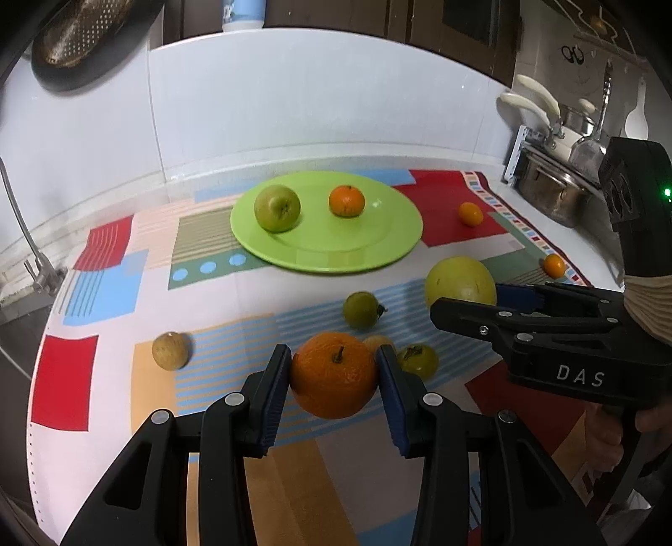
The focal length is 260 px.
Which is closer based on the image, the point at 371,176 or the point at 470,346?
the point at 470,346

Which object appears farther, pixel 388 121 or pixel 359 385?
pixel 388 121

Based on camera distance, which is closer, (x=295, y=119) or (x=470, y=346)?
(x=470, y=346)

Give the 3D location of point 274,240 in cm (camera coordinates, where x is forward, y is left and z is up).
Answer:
(25.0, 5.9, 4.5)

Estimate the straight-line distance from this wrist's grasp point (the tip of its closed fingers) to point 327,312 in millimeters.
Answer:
76

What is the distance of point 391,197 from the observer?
1.059 feet

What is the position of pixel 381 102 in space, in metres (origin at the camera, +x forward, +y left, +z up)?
(0.327, -0.075, 0.288)

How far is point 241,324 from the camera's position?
19.1 cm

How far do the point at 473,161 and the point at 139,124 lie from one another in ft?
2.014

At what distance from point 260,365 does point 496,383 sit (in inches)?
7.05

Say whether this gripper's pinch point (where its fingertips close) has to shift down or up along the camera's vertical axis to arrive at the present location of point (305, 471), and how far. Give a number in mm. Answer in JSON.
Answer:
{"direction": "down", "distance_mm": 73}

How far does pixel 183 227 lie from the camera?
279 mm

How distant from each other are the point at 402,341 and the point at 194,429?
15.8 cm

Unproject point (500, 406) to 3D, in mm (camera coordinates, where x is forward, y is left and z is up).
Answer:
(148, -126, -91)

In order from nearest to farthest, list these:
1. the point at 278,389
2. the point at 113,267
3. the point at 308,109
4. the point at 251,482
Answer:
1. the point at 278,389
2. the point at 251,482
3. the point at 113,267
4. the point at 308,109

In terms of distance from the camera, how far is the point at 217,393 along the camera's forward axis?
15.0 cm

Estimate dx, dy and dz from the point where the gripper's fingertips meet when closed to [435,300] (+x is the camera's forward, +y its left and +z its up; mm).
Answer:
(18, -62, 26)

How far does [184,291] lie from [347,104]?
1.097ft

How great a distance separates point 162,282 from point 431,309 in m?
0.239

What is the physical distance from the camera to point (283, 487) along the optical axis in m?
0.112

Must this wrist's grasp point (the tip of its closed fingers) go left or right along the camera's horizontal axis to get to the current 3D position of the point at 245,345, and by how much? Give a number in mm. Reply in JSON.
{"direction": "left", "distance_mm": 64}

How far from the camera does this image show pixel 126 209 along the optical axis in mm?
277

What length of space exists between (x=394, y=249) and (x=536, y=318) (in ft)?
0.544

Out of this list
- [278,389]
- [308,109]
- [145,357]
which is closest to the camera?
[278,389]

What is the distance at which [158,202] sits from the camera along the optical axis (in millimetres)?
296

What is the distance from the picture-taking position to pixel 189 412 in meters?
0.137

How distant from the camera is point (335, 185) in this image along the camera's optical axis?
34.2cm
